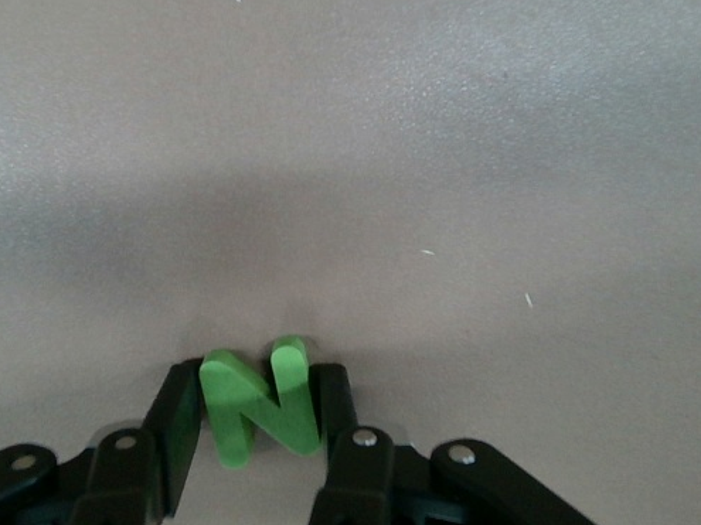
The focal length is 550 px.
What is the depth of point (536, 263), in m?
0.151
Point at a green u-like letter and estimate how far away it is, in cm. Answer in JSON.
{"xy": [240, 402], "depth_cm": 14.9}
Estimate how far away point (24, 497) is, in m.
0.101
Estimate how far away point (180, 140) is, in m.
0.153
